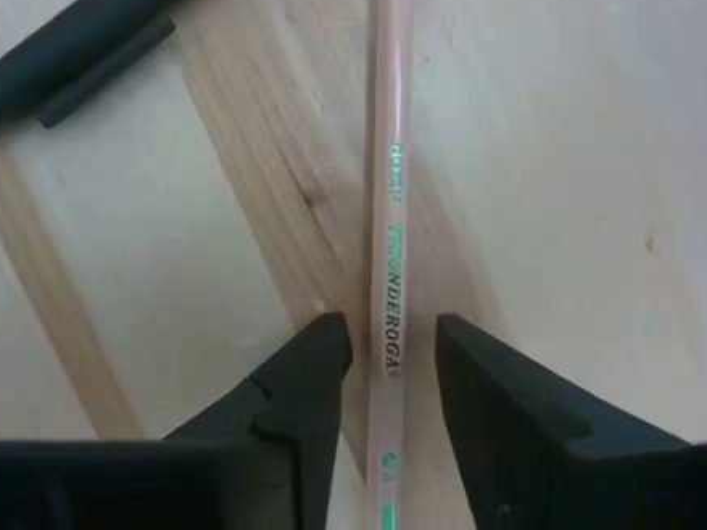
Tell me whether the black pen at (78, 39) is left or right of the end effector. left
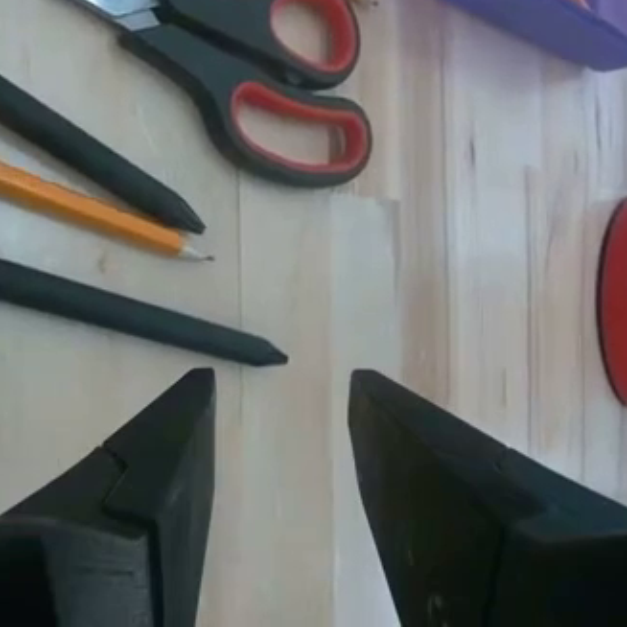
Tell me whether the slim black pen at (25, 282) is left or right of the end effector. left
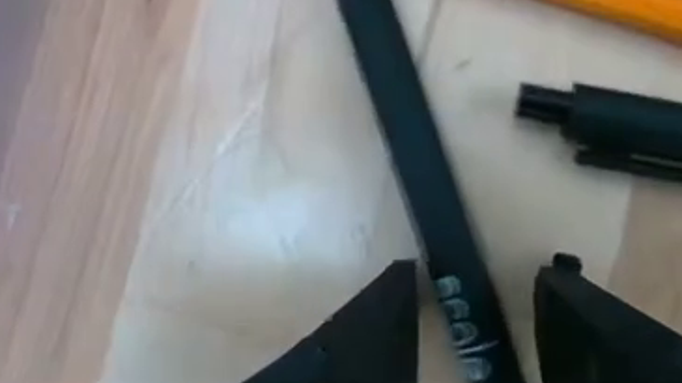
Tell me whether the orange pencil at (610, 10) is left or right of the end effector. right
